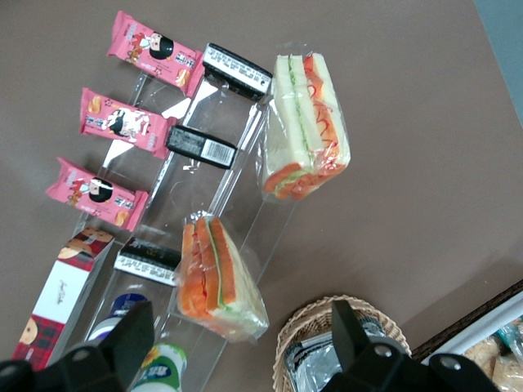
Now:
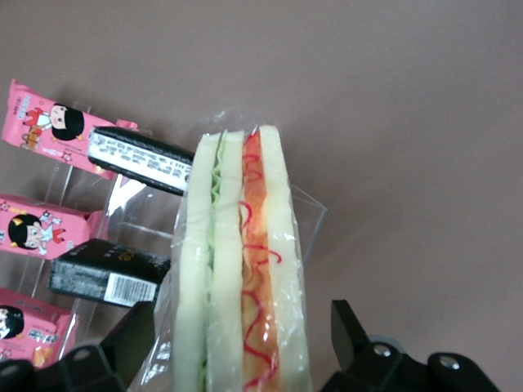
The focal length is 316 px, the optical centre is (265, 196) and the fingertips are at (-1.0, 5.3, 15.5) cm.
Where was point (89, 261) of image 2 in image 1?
[193, 130]
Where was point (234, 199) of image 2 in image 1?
[305, 84]
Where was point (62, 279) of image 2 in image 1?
[176, 140]
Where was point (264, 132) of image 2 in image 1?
[315, 56]
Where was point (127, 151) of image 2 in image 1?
[227, 61]
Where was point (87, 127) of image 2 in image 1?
[175, 51]
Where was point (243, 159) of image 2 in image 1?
[304, 69]
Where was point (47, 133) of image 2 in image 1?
[146, 52]
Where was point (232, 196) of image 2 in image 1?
[303, 83]
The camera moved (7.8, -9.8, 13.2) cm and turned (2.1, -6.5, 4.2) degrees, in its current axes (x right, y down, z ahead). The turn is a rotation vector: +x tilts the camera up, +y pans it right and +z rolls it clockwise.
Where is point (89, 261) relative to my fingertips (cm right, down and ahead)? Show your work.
Match in image 1: (193, 130)
Lens distortion: small
With the camera's turn undone = (193, 130) rotated by (-2.1, 6.5, -4.2) degrees = (226, 147)
Disparity in x = 226 - 89 = 137 px
Pixels from centre = 226 - 265 = -39 px
Depth = (focal length * move right - pixels from centre * move ahead) / disparity = (316 * 7.8 - (-39) * 13.2) / 137 = (2464.8 - (-514.8)) / 137 = 2979.6 / 137 = 21.7 cm
Right of the camera = (x - centre x) * depth / focal length = (89 - 265) * 21.7 / 316 = -12.1 cm
Down from the camera = (y - centre y) * depth / focal length = (261 - 196) * 21.7 / 316 = 4.5 cm
Offset = (right, down, depth) - fingertips = (-12.1, 4.5, 21.7) - (-1.0, 5.3, 15.5) = (-11.1, -0.8, 6.2) cm
Between the fingers? no
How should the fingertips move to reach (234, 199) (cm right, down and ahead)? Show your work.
Match in image 1: (305, 84)
Lens distortion: small
With the camera's turn undone = (305, 84) rotated by (-2.1, 6.5, -4.2) degrees = (333, 91)
Disparity in y = 91 - 199 = -108 px
Pixels from centre = 91 - 196 = -105 px
Depth = (focal length * move down - pixels from centre * move ahead) / disparity = (316 * (-9.8) - (-105) * 13.2) / (-108) = (-3096.8 - (-1386)) / (-108) = -1710.8 / (-108) = 15.8 cm
Right of the camera = (x - centre x) * depth / focal length = (234 - 265) * 15.8 / 316 = -1.6 cm
Down from the camera = (y - centre y) * depth / focal length = (199 - 196) * 15.8 / 316 = 0.2 cm
Offset = (right, down, depth) - fingertips = (-1.6, 0.2, 15.8) - (-1.0, 5.3, 15.5) = (-0.6, -5.1, 0.3) cm
Between the fingers? no
